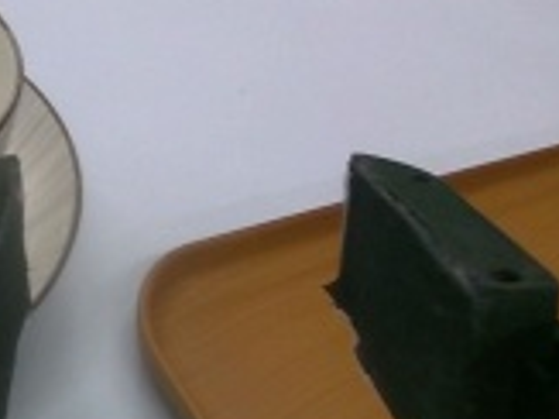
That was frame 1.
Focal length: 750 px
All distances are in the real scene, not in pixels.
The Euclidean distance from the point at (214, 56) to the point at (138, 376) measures 193mm.
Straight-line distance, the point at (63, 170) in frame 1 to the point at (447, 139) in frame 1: 211mm.
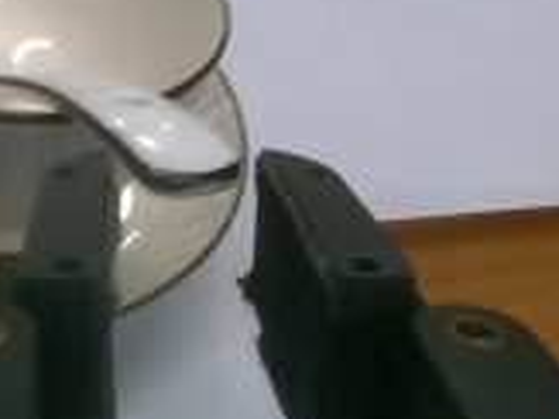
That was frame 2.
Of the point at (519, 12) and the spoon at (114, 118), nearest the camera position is the spoon at (114, 118).
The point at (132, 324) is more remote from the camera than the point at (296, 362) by 97mm.
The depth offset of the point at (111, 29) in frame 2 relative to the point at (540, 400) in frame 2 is 125mm.
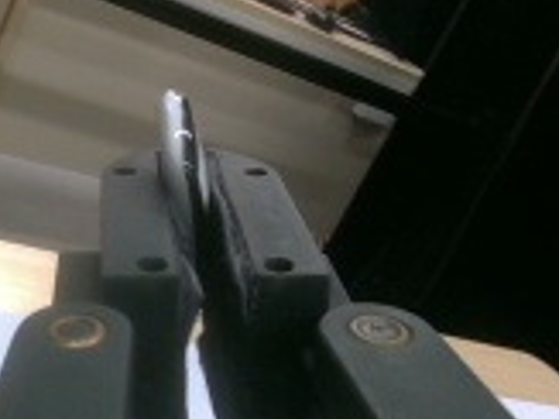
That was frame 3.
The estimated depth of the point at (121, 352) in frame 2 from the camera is 180mm.
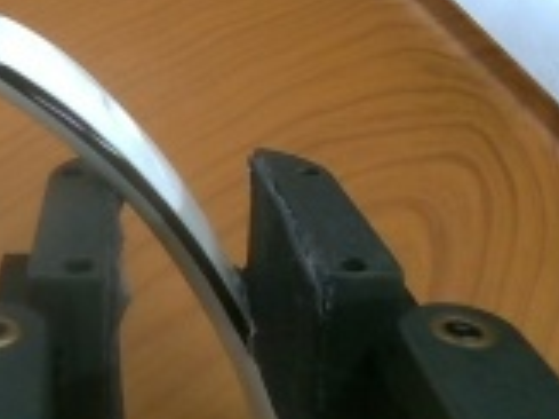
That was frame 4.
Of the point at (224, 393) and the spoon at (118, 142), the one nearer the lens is the spoon at (118, 142).
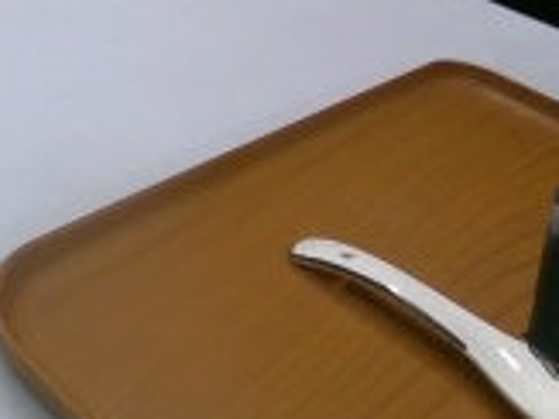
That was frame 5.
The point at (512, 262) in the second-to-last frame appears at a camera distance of 264mm.
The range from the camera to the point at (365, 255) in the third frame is 1624mm.
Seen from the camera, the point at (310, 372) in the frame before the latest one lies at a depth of 81mm.
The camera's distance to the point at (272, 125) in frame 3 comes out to 1794mm.
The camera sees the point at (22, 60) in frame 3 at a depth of 1369mm.
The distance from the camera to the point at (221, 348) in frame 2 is 196mm.
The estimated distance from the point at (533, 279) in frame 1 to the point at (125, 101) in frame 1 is 241mm.
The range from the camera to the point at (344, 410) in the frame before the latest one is 83mm.
